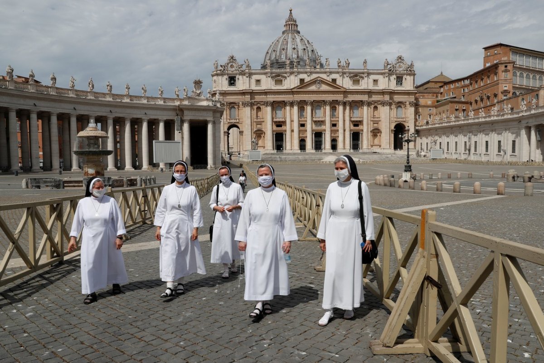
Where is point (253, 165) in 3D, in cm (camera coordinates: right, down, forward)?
(-283, -235, 6000)

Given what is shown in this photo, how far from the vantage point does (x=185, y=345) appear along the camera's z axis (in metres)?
4.38

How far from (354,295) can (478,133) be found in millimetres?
73818

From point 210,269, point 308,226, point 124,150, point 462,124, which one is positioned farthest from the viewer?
point 462,124

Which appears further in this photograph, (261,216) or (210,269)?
(210,269)

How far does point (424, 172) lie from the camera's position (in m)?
43.6

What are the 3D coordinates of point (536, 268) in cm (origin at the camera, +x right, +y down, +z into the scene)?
(472, 155, 711)

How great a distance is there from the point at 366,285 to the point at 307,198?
524 cm

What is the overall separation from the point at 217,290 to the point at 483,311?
379 cm

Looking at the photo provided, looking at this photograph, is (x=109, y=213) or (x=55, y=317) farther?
(x=109, y=213)

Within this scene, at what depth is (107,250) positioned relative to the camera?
6043mm

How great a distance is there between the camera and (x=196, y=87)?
5319cm

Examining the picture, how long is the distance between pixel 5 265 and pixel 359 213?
5.45 m

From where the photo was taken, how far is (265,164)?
5488mm

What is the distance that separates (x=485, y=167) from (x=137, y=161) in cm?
4686

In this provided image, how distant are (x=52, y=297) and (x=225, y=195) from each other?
3.13 metres

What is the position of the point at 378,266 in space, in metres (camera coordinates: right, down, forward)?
(1.52, 1.21, 5.68)

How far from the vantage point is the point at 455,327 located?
398cm

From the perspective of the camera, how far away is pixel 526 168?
46.7m

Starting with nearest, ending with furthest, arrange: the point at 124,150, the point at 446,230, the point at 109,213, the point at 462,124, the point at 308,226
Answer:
the point at 446,230, the point at 109,213, the point at 308,226, the point at 124,150, the point at 462,124

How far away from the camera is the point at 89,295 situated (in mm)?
5777

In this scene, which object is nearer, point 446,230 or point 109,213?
point 446,230

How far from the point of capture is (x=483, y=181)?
3045 cm
